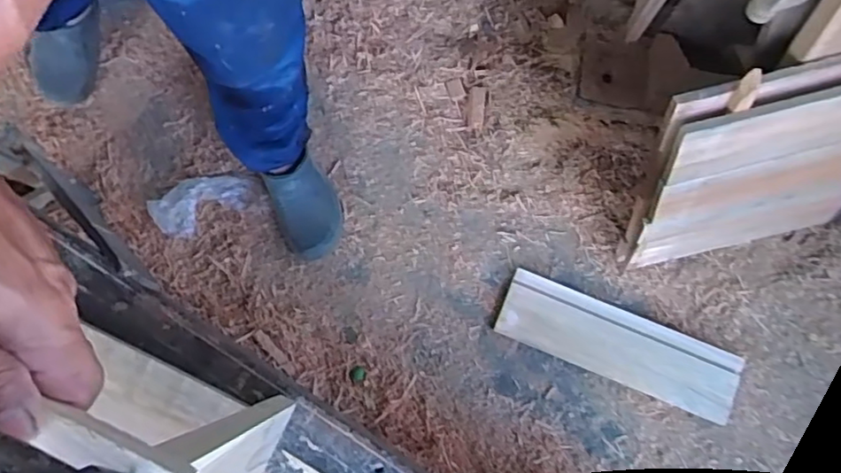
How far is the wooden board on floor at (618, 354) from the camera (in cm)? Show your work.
Opposite edges: (503, 299), (735, 392)
Physical span: about 42.0 cm
Apparent span = sqrt((735 - 503)^2 + (392 - 299)^2) = 250 px
Focal length: about 630 px
Distance from the camera = focal length * physical span / apparent span = 630 * 42.0 / 250 = 105.8 cm
